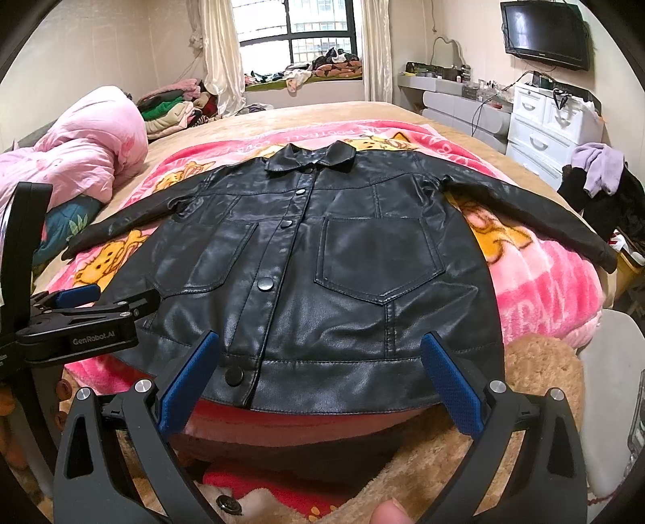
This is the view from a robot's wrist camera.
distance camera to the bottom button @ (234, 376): 176 mm
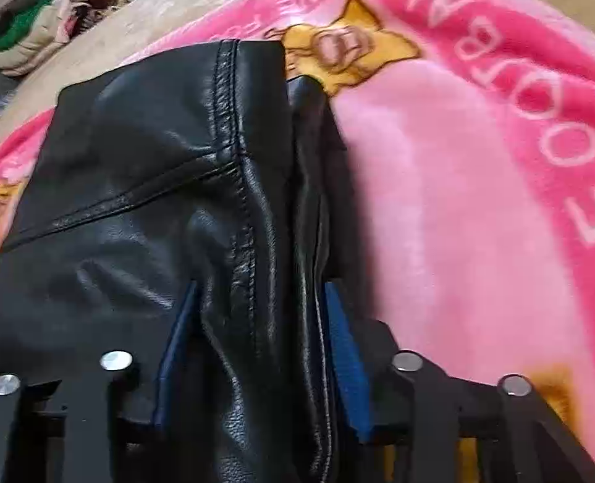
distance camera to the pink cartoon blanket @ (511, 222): 164 mm
